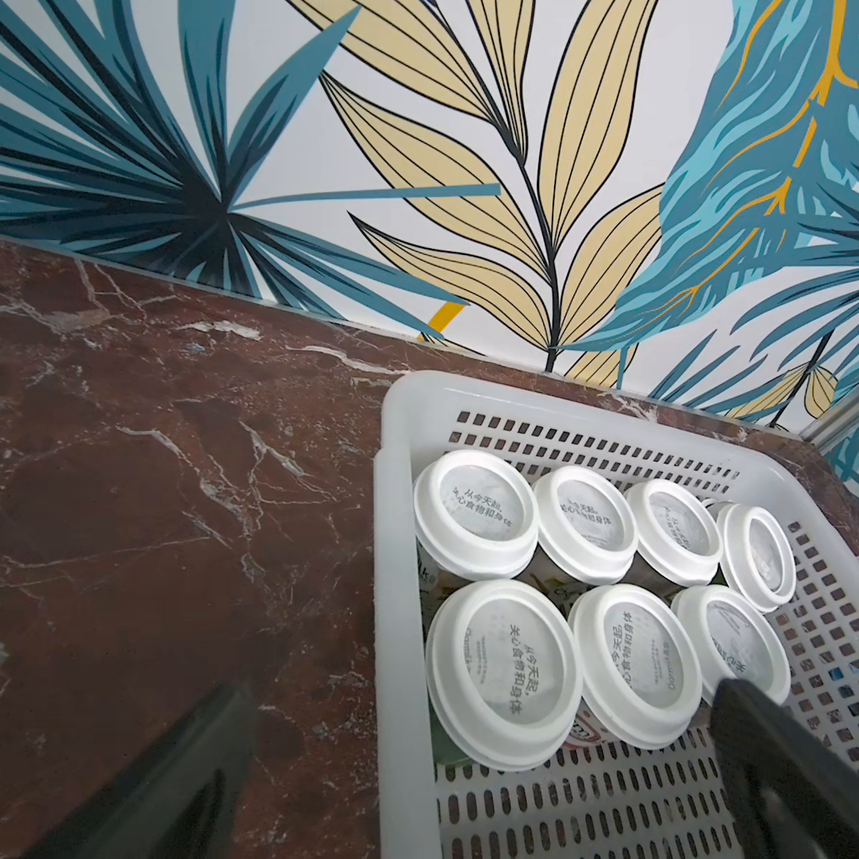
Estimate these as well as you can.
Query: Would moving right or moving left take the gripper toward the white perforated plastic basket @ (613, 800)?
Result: Right
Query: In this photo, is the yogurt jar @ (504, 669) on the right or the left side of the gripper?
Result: Right
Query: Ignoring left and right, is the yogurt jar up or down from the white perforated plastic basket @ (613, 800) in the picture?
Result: Up
